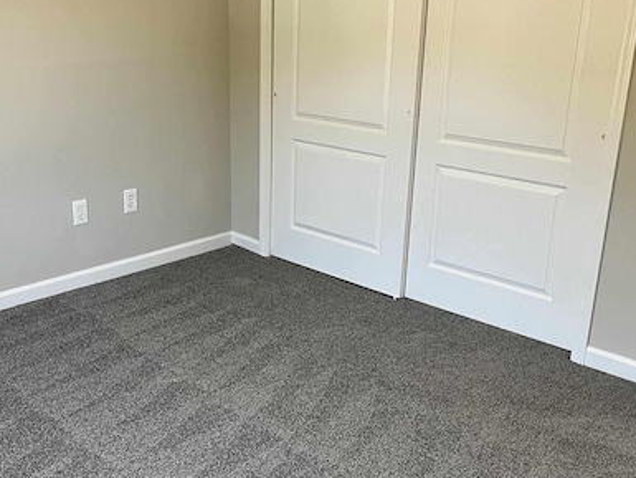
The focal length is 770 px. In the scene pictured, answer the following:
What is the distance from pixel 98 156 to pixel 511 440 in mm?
2107

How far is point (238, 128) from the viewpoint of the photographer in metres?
3.91

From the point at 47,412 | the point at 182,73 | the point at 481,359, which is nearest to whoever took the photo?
the point at 47,412

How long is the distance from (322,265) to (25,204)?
143 centimetres

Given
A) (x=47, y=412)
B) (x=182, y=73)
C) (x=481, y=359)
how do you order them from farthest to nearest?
1. (x=182, y=73)
2. (x=481, y=359)
3. (x=47, y=412)

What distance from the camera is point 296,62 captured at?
11.8 feet

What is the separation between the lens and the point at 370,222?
3.53 metres

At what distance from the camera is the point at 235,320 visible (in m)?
3.22

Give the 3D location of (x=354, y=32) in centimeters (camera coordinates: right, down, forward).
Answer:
(15, -88, 335)

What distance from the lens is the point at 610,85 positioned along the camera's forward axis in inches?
107

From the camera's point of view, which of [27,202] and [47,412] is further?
[27,202]

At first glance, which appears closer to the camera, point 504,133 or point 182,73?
point 504,133

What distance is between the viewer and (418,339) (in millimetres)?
3116

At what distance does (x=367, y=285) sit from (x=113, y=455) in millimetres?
1663

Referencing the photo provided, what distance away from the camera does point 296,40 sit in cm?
357

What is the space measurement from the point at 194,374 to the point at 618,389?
1.51 m

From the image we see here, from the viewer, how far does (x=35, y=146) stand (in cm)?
317

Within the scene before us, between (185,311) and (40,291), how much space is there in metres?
0.68

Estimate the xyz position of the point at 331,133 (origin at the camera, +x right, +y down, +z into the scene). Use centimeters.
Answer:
(6, -48, 355)

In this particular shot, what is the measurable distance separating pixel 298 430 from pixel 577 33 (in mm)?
1652

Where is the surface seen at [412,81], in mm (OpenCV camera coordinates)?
(377, -638, 3213)

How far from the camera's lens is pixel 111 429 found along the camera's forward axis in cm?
239
